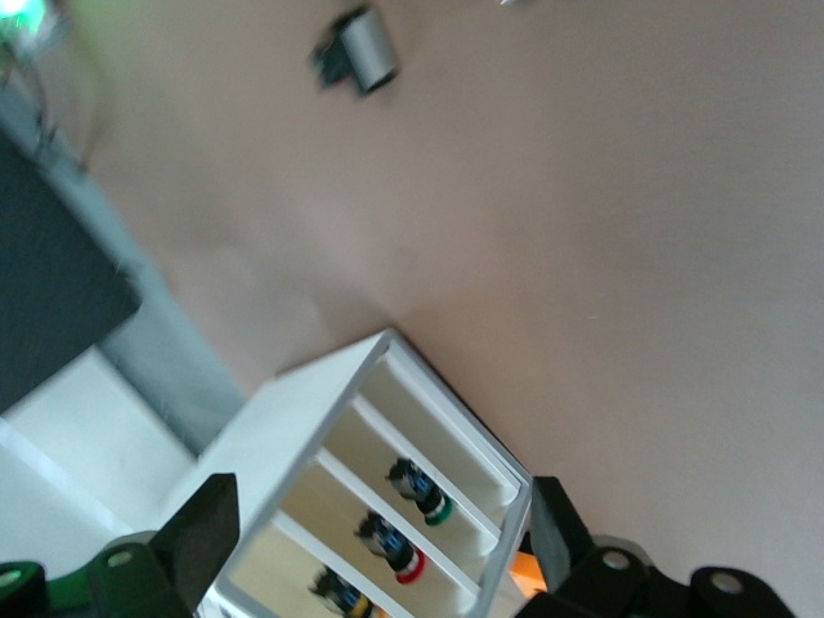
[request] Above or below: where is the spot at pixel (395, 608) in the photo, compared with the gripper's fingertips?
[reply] below
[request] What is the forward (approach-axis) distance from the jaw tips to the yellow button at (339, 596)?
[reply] about 10.9 in
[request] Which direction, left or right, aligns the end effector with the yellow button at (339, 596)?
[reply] left
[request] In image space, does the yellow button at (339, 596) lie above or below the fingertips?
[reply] below
